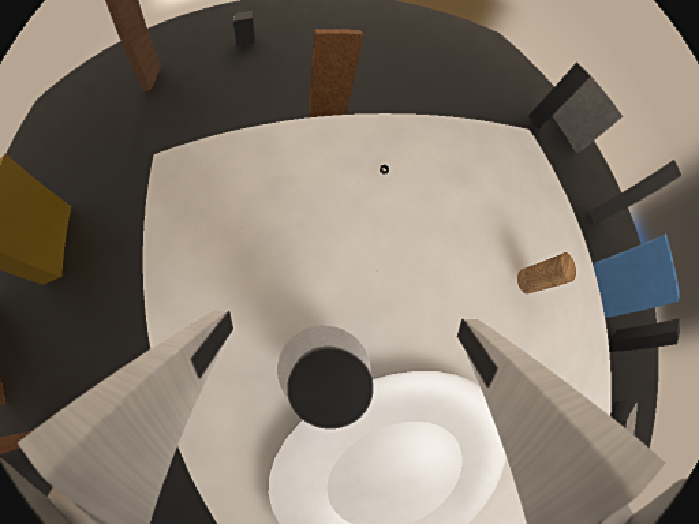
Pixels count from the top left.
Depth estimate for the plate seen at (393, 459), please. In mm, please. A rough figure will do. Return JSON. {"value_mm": 180}
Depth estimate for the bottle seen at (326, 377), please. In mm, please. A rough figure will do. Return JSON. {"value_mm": 79}
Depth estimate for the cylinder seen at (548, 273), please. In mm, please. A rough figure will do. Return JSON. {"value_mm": 207}
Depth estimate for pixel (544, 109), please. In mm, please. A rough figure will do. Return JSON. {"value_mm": 1569}
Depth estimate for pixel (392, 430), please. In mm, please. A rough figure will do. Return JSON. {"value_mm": 189}
